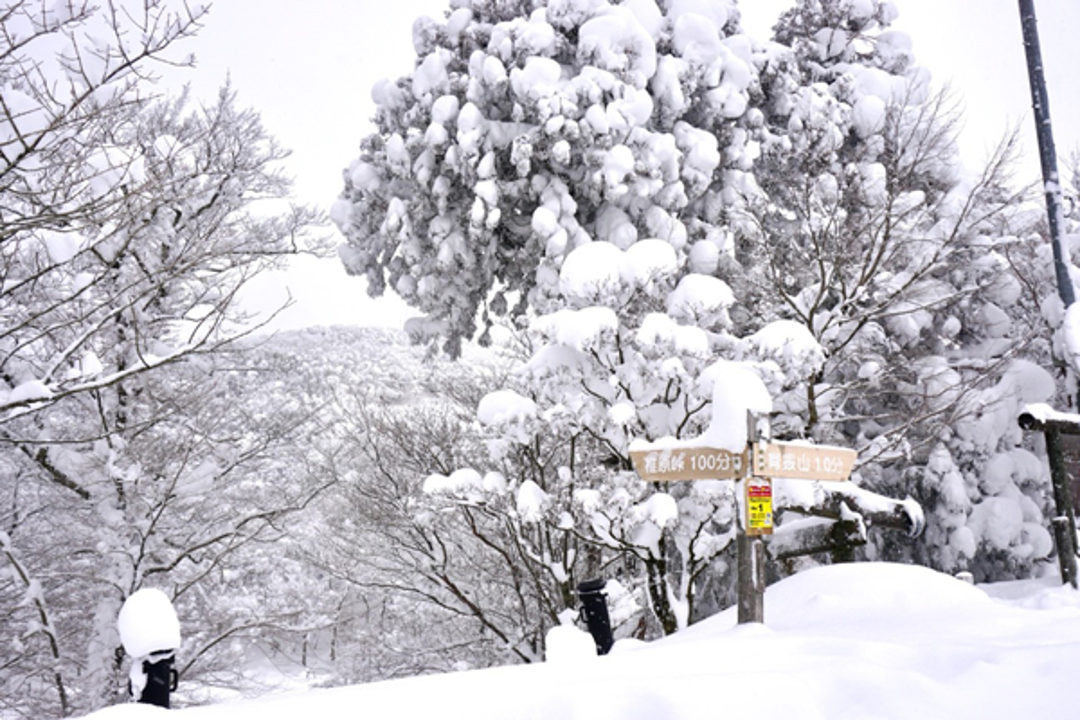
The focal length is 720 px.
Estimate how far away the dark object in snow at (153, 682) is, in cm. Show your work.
Edge pixels: (165, 650), (165, 708)
Physical size ≈ 30.2 cm
Apparent size = 708 − 650 = 58 px
Distance from the camera = focal length × physical size ÷ apparent size = 720 × 30.2 ÷ 58 = 374.9 cm
